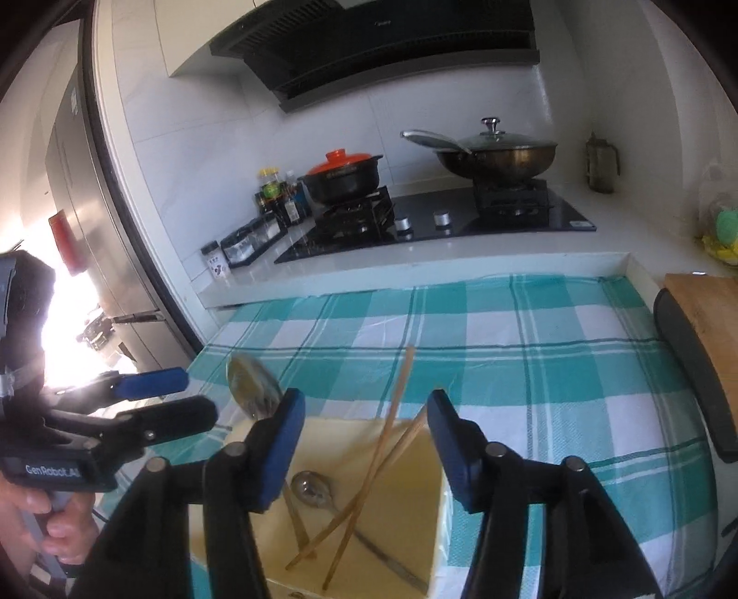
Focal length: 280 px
Q: Depth ordering question: the spot at (158, 416) in front of the spot at (216, 314) relative to the camera? (yes/no)
A: Yes.
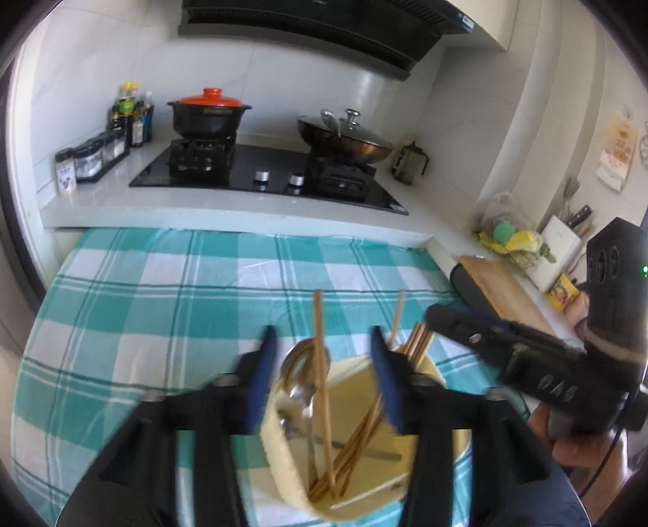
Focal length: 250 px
Q: Depth ordering question: the spot at (446, 126) in front of the spot at (277, 63) relative to the camera? (yes/no)
A: No.
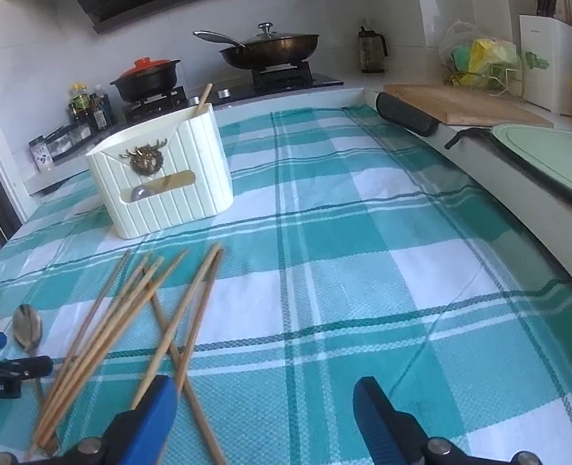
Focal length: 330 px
Q: Depth ordering question: the spot at (89, 319) in front of the spot at (470, 311) relative to the camera? (yes/no)
A: No.
